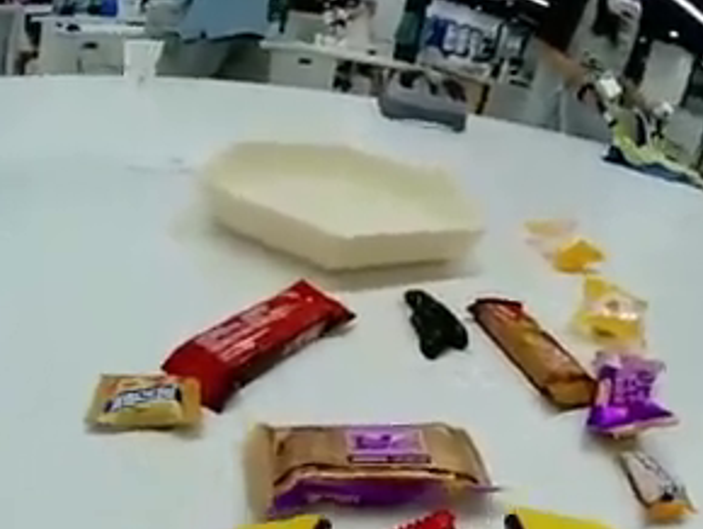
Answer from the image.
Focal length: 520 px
The camera is separated from the small yellow sweet located at 141,399 by 173 mm.
The camera sees the gold-and-purple bar located at 364,464 at a depth of 154 mm.
From where the picture was taken, the purple sweet located at 629,391 is about 210 mm away.
The real-world distance between the cream container located at 340,202 and the purple sweet located at 629,391 is approximately 270 mm.
The estimated distance from the small yellow sweet located at 141,399 to the point at 231,86 is 865 mm.
From where the picture was taken, the long red bar located at 253,338 is about 213 mm away.
